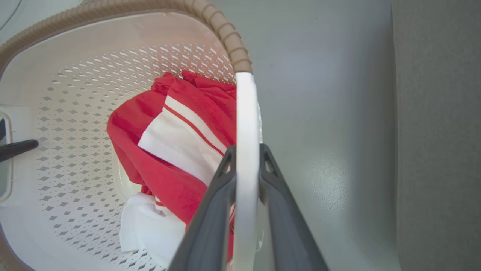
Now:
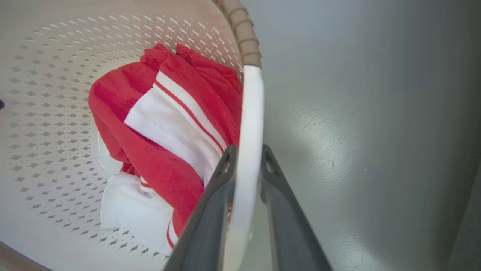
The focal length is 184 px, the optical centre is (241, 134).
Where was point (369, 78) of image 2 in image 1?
[333, 111]
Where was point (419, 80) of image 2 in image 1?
[363, 109]
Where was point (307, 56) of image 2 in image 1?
[295, 101]
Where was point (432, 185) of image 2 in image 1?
[387, 172]
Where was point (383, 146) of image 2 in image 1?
[350, 151]
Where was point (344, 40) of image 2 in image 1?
[315, 91]
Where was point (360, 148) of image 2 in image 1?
[336, 153]
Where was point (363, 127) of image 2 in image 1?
[335, 140]
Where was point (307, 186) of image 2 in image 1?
[305, 182]
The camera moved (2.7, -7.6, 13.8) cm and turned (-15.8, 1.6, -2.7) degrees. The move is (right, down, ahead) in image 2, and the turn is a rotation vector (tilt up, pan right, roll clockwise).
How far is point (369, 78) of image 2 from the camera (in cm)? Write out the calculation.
Match in image 1: (333, 111)
Lens distortion: small
Corrected for the turn = (333, 111) rotated by (15.8, -1.6, 2.7) degrees = (335, 62)
Parallax in x = 335 - 369 = -34 px
Pixels from centre = 335 - 241 = 94 px
Depth = (focal length * move right - pixels from centre * move ahead) / parallax = (184 * 2.7 - 94 * 13.8) / (-34) = (496.8 - 1297.2) / (-34) = -800.4 / (-34) = 23.5 cm
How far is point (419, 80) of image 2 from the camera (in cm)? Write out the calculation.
Match in image 1: (363, 109)
Lens distortion: too large to triangulate
Depth ≈ 22.1 cm
